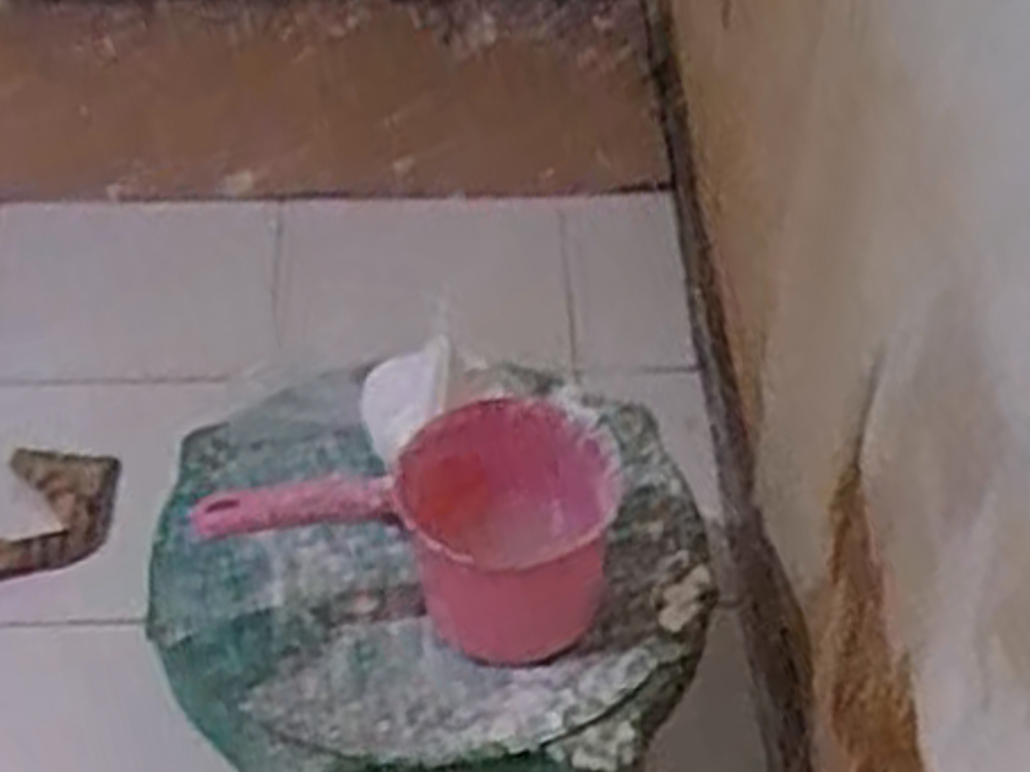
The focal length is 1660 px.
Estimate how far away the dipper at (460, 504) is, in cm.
102.8
